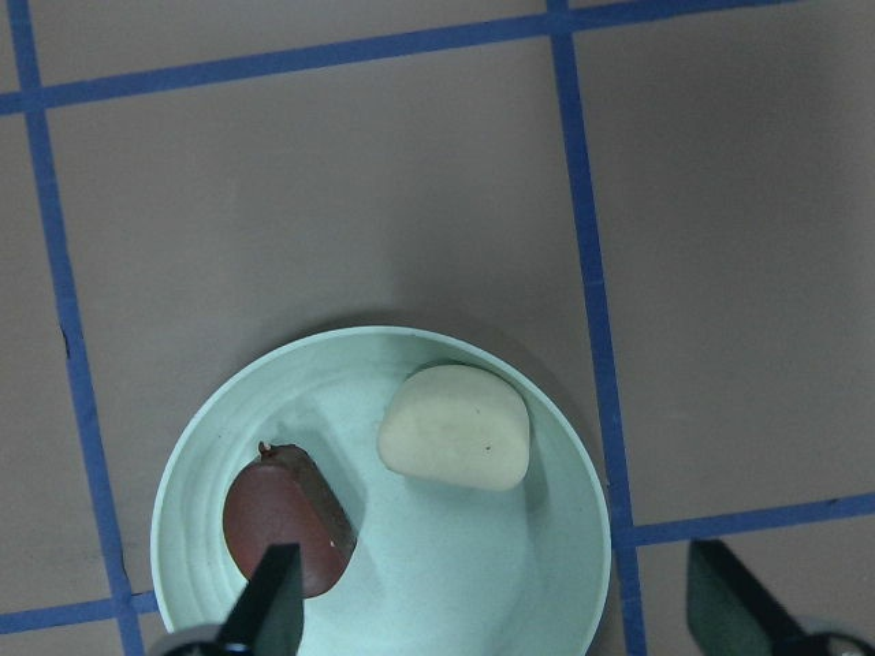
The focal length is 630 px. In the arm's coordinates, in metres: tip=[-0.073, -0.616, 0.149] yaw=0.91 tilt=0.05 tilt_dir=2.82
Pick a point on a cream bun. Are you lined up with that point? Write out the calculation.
Cream bun: pixel (454, 425)
Spot straight below the gripper: (476, 461)
Gap right in the picture ≈ -0.008 m
Gap up in the picture ≈ 0.014 m
Picture right, in the arm's axes = (cos(yaw), sin(yaw)) = (cos(0.91), sin(0.91)) = (0.614, 0.790)
Picture up, in the arm's axes = (-sin(yaw), cos(yaw)) = (-0.790, 0.614)
Move = gap right × picture right + gap up × picture up = -0.008 × (0.614, 0.790) + 0.014 × (-0.790, 0.614) = (-0.016, 0.002) m
New position = tip + move = (-0.073, -0.616) + (-0.016, 0.002) = (-0.089, -0.614) m
Length of the move = √((-0.016)² + 0.002²) = 0.016 m
Lined up (within 0.02 m)? 0.016 < 0.02, so yes
